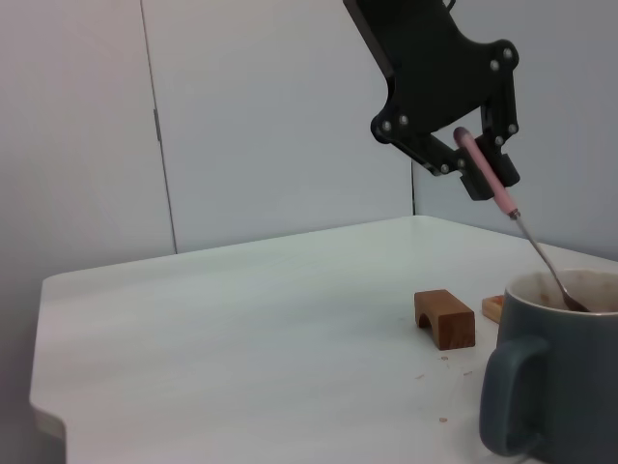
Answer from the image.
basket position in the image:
No basket visible.
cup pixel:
(555, 371)
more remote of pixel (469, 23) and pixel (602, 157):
pixel (469, 23)
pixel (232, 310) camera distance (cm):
59
